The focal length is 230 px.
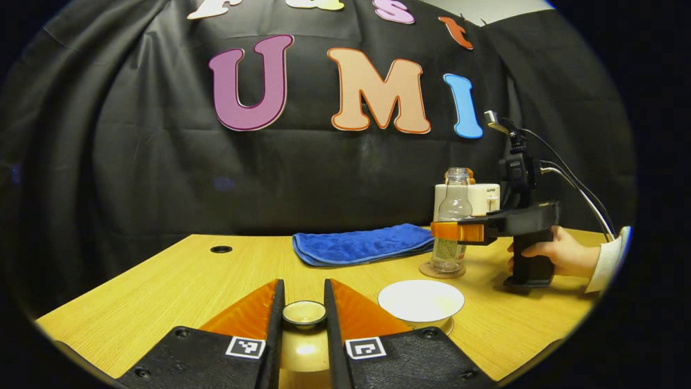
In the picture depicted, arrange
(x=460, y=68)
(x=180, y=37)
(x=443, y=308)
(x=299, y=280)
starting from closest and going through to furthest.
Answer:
(x=443, y=308), (x=299, y=280), (x=180, y=37), (x=460, y=68)

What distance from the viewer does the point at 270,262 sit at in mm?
402

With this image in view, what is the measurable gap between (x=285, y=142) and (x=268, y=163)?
0.265ft

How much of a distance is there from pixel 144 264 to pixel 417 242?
558 mm

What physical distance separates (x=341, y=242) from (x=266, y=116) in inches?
16.20

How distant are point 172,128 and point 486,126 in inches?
42.96

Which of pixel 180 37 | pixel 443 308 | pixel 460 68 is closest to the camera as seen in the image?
pixel 443 308

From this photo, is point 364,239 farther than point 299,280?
Yes

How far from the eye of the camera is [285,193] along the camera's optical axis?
1.933 ft

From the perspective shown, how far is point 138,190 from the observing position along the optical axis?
44.2cm

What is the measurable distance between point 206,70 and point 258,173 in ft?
1.381

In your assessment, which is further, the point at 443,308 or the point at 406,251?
the point at 406,251

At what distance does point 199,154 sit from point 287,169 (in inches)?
10.24

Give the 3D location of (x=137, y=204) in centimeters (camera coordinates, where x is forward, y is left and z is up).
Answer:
(44.2, 60.2, -4.4)

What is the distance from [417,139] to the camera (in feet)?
2.149

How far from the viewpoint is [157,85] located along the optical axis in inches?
16.98

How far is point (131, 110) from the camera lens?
15.62 inches

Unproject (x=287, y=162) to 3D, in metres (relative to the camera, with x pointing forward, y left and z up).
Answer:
(0.578, 0.156, 0.097)

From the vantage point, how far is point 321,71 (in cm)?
56.2

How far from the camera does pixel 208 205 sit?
53.5 cm

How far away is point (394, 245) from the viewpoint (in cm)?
46.0

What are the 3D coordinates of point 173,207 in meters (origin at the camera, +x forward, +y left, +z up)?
(0.500, 0.487, -0.049)

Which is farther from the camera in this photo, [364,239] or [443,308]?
[364,239]
